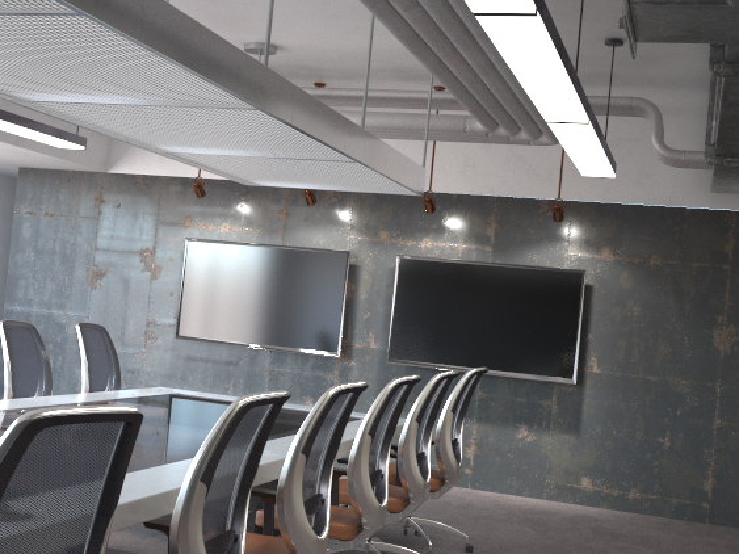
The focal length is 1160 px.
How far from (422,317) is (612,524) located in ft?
7.75

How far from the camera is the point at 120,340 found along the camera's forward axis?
11092 millimetres

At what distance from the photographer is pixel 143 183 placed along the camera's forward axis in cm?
1111

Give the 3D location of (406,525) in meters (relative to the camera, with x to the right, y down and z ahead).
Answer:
(0.23, 1.55, 7.32)

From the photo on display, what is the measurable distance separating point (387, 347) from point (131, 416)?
25.3 ft

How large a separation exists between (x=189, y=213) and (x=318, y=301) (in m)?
1.58

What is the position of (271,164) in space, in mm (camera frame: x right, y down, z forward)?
(-634, -722, 7454)

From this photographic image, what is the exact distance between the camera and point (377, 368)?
10413mm

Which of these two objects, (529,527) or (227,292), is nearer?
(529,527)

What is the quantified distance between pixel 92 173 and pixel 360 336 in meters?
3.16

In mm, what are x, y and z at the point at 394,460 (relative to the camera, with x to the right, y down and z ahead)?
(214, 1614, 10325)

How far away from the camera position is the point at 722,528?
31.2 ft

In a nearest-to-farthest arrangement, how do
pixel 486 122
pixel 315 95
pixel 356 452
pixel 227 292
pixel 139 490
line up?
pixel 139 490 → pixel 356 452 → pixel 486 122 → pixel 315 95 → pixel 227 292

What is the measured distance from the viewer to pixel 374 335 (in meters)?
10.4

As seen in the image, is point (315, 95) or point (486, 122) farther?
point (315, 95)

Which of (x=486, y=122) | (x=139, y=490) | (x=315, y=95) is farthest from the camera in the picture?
(x=315, y=95)

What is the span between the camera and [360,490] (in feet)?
17.3

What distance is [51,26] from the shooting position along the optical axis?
13.0ft

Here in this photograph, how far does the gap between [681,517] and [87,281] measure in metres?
5.82

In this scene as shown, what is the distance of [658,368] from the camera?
979cm

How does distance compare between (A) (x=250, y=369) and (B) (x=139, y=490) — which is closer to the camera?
(B) (x=139, y=490)

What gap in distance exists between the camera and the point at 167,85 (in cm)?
492

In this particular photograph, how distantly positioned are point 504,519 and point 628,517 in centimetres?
129
